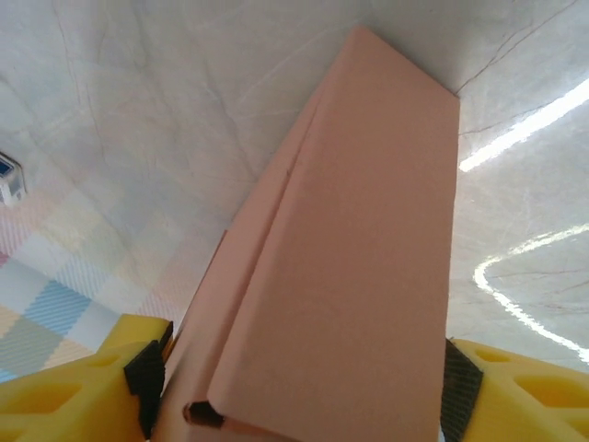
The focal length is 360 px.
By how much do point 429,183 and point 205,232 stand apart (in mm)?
190

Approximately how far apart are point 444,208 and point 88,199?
11.15 inches

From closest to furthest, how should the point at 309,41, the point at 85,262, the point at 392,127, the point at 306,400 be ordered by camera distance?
the point at 306,400 → the point at 392,127 → the point at 309,41 → the point at 85,262

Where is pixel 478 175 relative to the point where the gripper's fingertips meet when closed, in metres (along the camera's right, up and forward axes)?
(0.066, 0.052, 0.037)

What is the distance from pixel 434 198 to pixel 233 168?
116mm

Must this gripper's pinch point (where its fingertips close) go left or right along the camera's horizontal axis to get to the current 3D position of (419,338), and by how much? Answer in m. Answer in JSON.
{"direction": "right", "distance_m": 0.025}

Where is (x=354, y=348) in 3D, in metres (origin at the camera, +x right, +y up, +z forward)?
(0.012, -0.023, 0.067)

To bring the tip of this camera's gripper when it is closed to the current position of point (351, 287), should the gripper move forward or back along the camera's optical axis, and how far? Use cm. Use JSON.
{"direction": "back", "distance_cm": 2.1}

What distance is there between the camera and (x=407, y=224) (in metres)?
0.083

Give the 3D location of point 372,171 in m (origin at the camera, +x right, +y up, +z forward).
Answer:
(0.019, 0.012, 0.085)

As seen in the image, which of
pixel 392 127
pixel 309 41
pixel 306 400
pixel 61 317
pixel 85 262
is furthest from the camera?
pixel 61 317

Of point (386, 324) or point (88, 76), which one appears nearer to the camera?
point (386, 324)

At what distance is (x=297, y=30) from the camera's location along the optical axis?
11.3 cm

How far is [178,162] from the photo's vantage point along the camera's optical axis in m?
0.197

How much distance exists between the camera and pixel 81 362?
7.6 centimetres

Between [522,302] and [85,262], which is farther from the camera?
[85,262]

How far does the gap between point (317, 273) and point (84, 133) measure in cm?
19.8

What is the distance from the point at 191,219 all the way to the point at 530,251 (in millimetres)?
193

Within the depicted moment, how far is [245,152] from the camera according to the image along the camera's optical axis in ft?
0.554

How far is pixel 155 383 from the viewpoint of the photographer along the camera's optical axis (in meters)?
0.088

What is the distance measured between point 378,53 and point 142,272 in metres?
0.365

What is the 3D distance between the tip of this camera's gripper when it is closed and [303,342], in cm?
3.2

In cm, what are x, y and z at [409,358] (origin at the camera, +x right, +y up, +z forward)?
(2.3, -2.7, 7.0)

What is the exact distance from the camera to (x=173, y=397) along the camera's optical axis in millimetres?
79

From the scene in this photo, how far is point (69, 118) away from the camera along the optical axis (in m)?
0.204

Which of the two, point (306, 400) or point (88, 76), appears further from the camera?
point (88, 76)

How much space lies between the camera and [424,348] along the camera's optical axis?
0.237 feet
